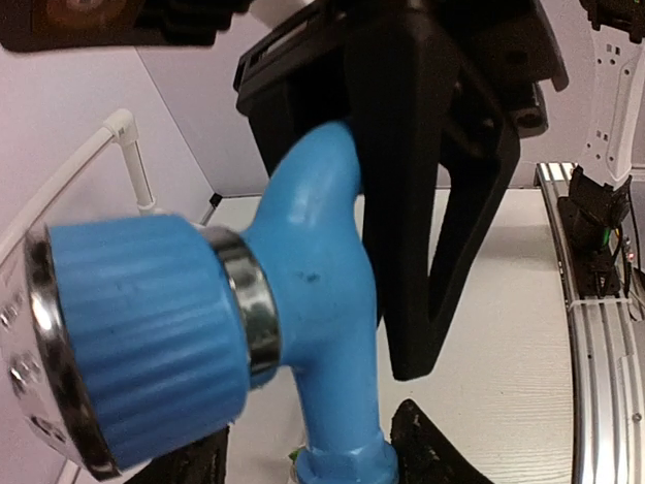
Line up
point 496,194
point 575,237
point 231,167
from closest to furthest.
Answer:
point 496,194, point 575,237, point 231,167

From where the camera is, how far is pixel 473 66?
0.245 feet

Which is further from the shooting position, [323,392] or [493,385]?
[493,385]

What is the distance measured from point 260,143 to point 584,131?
0.65m

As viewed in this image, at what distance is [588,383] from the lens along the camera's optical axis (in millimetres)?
324

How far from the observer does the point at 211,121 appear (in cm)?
70.9

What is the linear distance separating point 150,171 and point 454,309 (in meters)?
0.72

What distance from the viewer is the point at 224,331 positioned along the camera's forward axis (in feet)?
0.14

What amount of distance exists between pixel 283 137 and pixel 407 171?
0.135 ft

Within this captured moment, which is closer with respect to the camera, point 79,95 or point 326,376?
point 326,376

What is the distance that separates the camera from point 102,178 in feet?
1.82

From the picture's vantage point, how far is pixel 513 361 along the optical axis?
0.39 m

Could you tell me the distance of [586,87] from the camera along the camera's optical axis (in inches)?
17.10

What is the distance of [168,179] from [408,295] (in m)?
0.76

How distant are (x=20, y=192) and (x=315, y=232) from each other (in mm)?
585

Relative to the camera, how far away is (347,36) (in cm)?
7.2

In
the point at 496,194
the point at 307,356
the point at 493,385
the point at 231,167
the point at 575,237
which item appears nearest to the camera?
the point at 307,356

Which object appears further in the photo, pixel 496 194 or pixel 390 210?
pixel 496 194

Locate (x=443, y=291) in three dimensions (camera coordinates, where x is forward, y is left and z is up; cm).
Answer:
(8.8, -3.1, -1.3)

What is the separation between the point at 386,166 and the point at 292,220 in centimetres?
2.3

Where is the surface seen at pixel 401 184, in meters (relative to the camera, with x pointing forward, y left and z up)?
(0.068, -0.016, 0.011)

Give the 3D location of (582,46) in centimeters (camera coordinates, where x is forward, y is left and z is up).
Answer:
(38.9, -41.2, 30.3)

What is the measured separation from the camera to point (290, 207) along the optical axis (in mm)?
62
